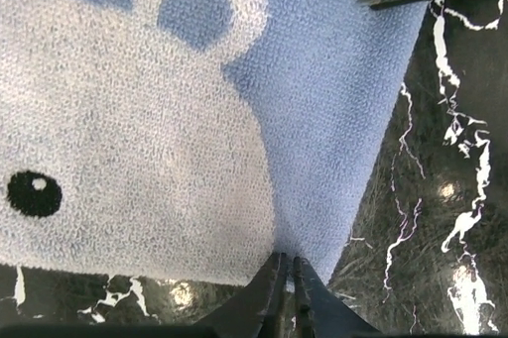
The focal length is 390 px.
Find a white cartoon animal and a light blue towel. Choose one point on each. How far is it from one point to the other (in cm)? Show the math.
White cartoon animal: pixel (114, 123), depth: about 12.0 cm
Light blue towel: pixel (178, 126), depth: about 12.4 cm
Offset in the image plane: about 1.9 cm
Depth offset = 12.4 - 12.0 = 0.4 cm
Total distance = sqrt(offset in the image plane^2 + depth offset^2) = sqrt(1.9^2 + 0.4^2) = 1.9 cm
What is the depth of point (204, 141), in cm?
12.9
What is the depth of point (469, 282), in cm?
18.2
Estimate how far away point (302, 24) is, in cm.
11.4
